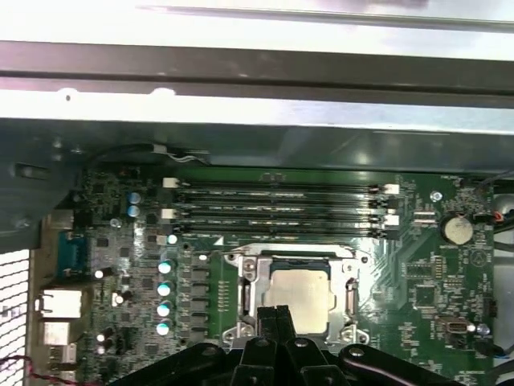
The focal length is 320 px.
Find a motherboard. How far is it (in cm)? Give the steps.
Position in the image: (377, 259)
Opposite edges: (58, 272), (492, 276)
Apparent size = sqrt((492 - 58)^2 + (276 - 272)^2) = 434 px
Physical size ≈ 30.4 cm
Distance = focal length * physical size / apparent size = 320 * 30.4 / 434 = 22.4 cm
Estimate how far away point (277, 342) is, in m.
0.116
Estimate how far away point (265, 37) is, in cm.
25.2
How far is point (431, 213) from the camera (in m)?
0.229
